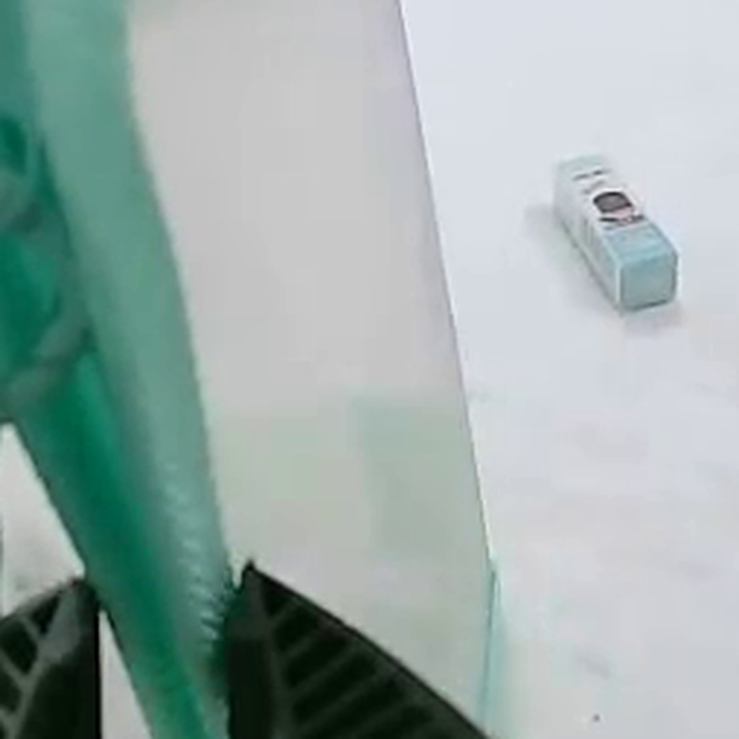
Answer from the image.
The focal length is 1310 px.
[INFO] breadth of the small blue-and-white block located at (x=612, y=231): 2.1 cm
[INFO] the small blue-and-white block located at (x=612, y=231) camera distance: 37.6 cm
